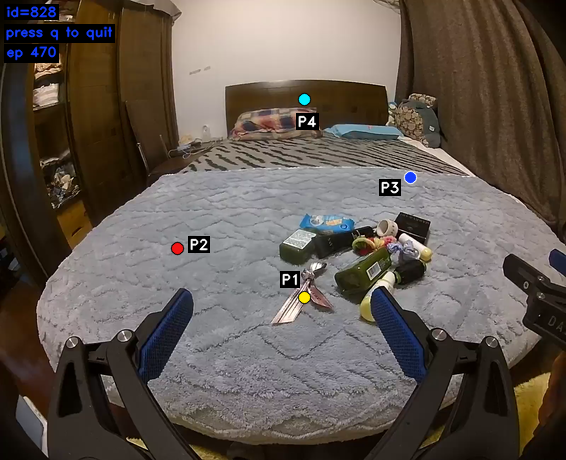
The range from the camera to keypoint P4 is 164.0 cm.
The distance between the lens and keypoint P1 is 26.1 cm.
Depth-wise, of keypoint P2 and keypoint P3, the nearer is keypoint P2.
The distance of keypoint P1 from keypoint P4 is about 182.8 cm.
